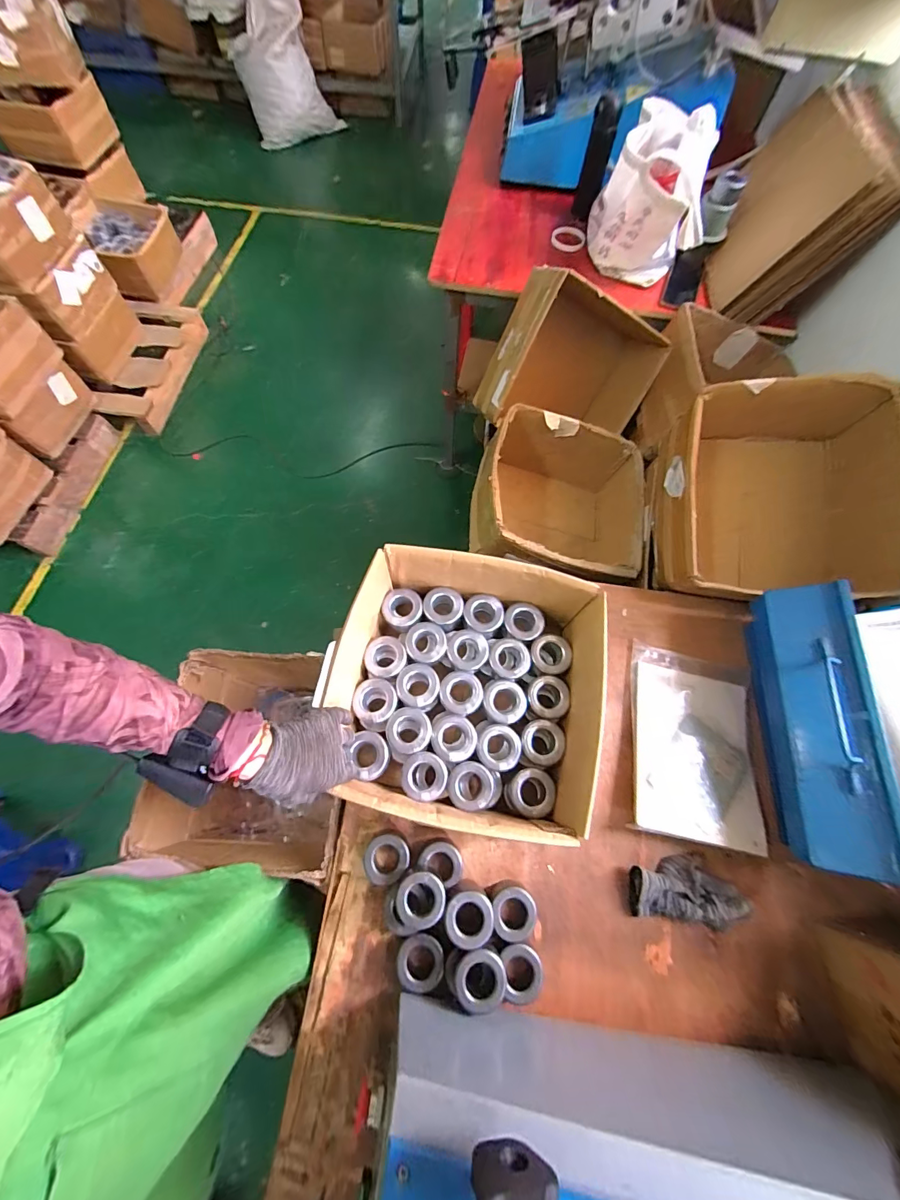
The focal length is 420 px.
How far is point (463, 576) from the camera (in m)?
0.505
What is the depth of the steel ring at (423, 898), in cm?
52.7
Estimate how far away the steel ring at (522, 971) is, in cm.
53.6
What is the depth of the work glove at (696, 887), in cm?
57.3
